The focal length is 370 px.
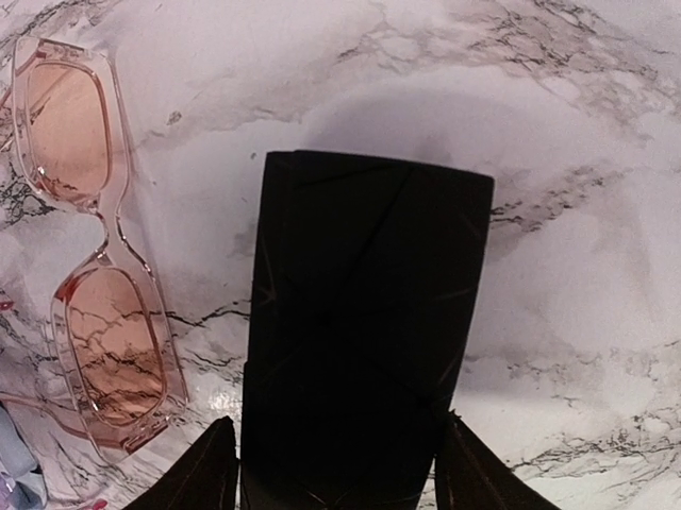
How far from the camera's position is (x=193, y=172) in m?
0.115

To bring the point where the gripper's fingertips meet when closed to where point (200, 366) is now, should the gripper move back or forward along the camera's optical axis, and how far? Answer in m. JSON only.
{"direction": "forward", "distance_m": 0.029}

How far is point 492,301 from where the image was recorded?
10.6 centimetres

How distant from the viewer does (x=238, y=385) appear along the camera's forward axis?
12.1 cm

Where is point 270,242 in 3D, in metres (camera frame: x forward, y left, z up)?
(0.076, 0.013, 0.002)

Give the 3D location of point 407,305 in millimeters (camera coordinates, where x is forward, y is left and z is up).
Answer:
(74, -15, -11)

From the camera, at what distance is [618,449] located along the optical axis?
4.09 inches

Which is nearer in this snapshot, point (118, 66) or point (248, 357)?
point (248, 357)

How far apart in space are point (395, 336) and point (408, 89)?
73 millimetres

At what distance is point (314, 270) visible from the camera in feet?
0.243

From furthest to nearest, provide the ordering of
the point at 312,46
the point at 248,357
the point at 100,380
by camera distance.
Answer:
the point at 100,380 > the point at 312,46 > the point at 248,357

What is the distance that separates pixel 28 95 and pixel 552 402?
259mm

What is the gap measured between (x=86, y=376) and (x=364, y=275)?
5.55 inches

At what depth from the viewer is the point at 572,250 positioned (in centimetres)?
10.0

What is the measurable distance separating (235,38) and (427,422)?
12.8 centimetres

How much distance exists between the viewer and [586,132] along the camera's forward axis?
95 millimetres

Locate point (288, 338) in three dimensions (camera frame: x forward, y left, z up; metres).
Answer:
(0.076, 0.009, -0.018)

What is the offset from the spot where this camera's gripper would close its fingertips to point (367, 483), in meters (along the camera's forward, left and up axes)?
(-0.016, -0.008, -0.005)

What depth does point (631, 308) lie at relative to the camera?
0.324 ft

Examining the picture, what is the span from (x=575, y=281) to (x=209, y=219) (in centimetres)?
12.2

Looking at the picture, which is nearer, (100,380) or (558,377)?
(558,377)

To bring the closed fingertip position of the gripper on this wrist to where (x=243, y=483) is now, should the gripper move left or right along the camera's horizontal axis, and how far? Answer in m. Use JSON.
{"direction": "left", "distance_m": 0.026}

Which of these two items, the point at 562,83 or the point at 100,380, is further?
the point at 100,380

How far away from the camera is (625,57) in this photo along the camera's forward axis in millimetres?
88

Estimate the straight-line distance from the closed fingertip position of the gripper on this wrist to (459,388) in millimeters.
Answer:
45

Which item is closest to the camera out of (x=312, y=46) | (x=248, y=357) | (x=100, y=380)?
(x=248, y=357)
